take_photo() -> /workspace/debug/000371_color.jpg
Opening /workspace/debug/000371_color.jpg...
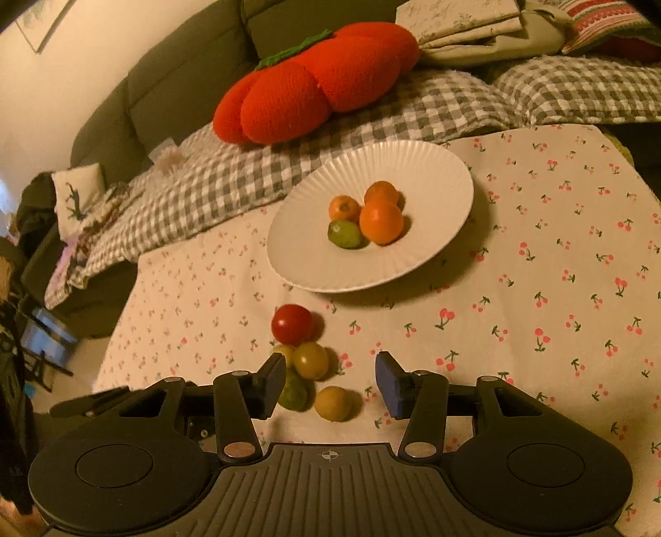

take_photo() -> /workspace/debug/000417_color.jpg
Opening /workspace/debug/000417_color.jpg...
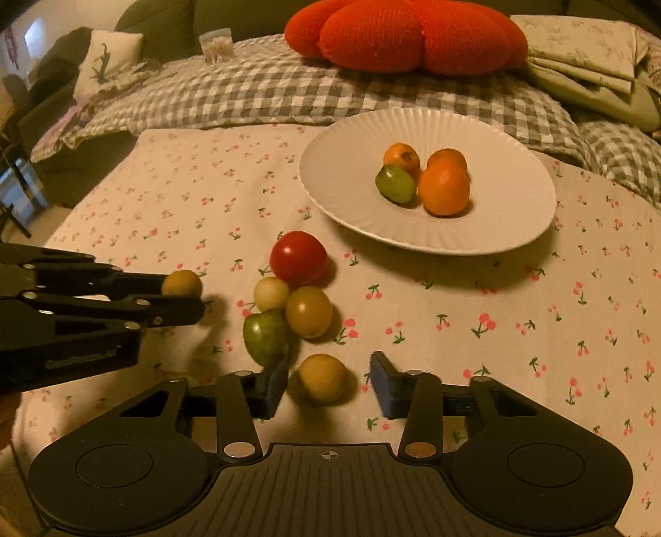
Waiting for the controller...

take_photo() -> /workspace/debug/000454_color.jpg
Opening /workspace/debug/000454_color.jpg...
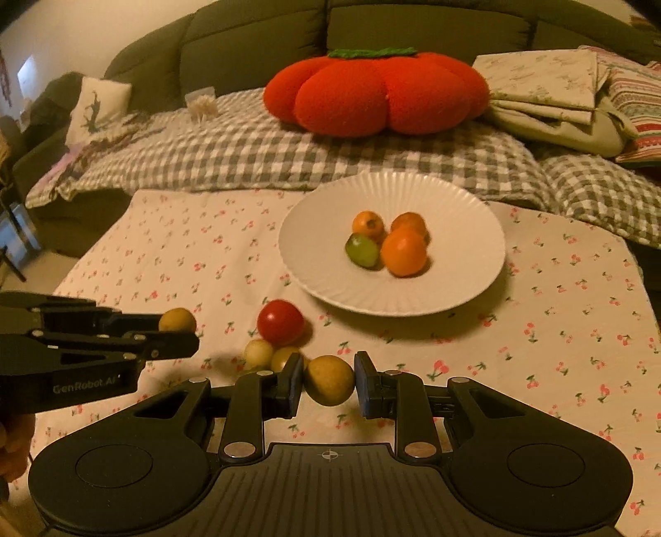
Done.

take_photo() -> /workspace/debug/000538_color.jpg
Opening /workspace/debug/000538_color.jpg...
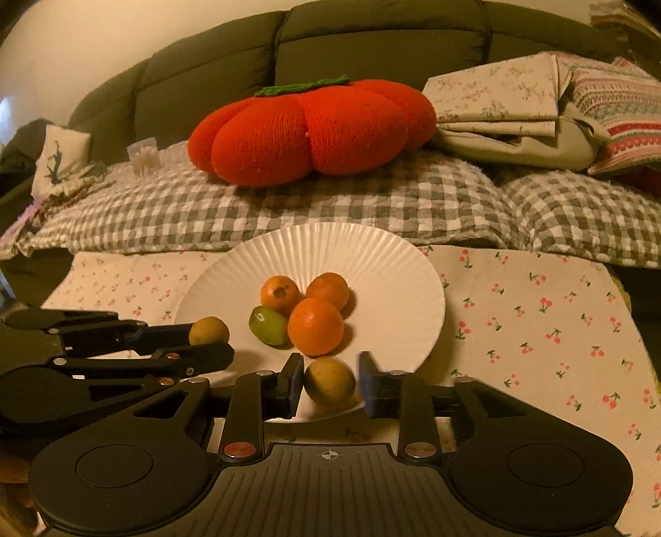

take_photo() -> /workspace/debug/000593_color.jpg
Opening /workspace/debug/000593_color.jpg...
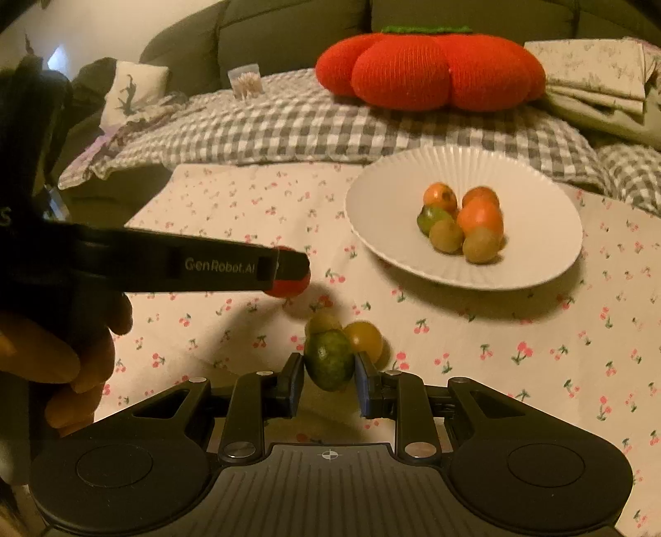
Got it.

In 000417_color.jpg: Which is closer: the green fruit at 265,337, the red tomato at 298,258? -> The green fruit.
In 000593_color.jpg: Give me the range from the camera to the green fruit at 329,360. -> 13.1 centimetres.
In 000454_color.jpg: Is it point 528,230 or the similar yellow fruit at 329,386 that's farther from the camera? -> Point 528,230.
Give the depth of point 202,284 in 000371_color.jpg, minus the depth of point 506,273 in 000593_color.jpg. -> 21.1 centimetres.
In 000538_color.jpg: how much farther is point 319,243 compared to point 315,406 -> 15.1 centimetres.
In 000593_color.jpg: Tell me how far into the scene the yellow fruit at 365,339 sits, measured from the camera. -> 18.8 centimetres.
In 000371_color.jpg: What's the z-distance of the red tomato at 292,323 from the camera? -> 26.1 centimetres.
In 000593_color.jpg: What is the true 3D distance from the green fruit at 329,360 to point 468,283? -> 10.1 centimetres.
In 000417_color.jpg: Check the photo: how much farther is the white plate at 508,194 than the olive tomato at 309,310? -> 4.2 centimetres.
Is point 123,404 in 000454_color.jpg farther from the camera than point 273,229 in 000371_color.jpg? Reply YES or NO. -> NO.
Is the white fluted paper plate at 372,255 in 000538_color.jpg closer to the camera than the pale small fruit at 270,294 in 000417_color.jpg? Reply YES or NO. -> NO.
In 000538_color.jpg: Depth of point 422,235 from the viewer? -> 30.4 centimetres.
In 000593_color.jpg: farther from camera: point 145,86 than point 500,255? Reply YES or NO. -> YES.
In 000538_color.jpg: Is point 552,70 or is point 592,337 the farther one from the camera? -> Point 552,70.
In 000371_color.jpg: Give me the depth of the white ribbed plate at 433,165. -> 28.8 centimetres.
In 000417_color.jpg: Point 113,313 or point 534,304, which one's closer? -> Point 113,313.
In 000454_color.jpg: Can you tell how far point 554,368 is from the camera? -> 19.6 centimetres.
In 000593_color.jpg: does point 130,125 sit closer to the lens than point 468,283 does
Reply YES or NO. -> NO.
